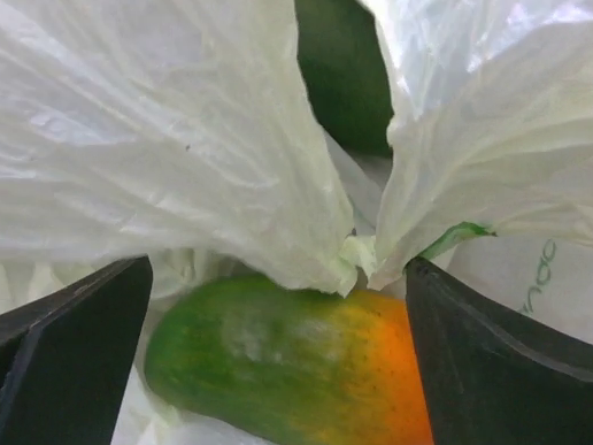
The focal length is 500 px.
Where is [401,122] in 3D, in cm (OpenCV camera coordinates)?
(2.8, -2.6, 13.1)

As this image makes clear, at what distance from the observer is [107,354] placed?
0.119 m

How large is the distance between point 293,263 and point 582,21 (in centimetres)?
10.0

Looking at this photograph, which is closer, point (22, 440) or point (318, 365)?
point (22, 440)

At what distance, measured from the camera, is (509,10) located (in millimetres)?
124

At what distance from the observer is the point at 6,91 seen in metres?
0.127

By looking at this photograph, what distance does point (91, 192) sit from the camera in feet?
0.448

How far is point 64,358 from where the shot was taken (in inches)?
3.85

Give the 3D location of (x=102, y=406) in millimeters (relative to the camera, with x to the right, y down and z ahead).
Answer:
(-46, 43, 118)

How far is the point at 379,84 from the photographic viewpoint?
0.184 metres

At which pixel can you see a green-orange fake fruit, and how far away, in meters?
(291, 362), 0.161 meters

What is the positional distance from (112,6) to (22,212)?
0.061 m

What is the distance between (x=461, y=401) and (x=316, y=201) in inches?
2.62

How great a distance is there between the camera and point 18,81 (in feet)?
0.414

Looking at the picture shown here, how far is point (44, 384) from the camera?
9.0 centimetres

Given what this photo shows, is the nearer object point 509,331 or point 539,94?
point 509,331

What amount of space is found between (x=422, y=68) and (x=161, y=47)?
0.069 m

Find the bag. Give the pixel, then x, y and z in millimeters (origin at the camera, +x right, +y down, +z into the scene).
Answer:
(61, 104), at (-61, -31, 128)

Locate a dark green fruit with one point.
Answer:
(347, 69)
